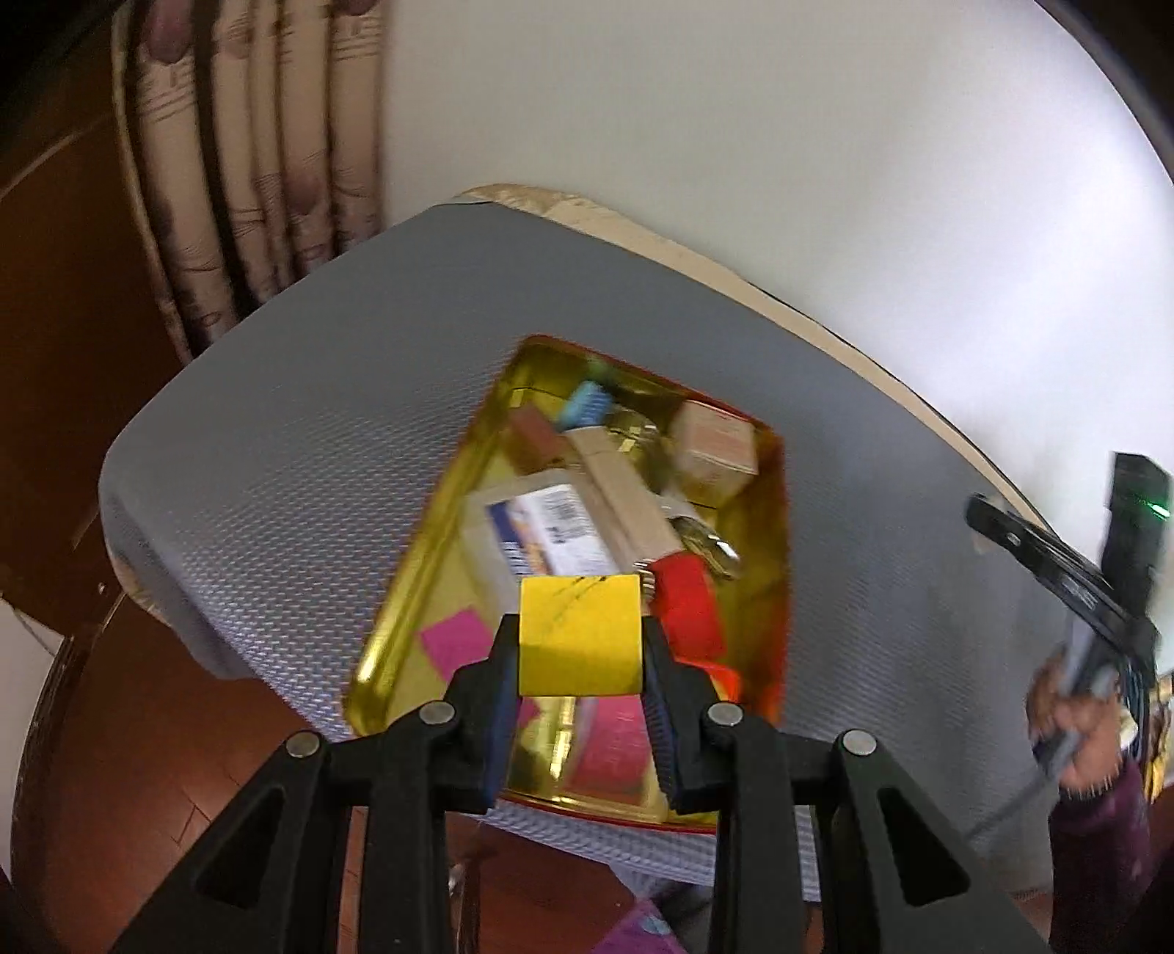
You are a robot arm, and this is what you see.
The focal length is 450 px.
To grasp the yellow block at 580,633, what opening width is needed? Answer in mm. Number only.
30
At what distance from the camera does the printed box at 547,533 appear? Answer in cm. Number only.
21.3
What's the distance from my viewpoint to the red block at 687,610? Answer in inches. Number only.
8.9
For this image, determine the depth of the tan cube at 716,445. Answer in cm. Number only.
25.8
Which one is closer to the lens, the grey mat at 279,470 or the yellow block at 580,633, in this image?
yellow block
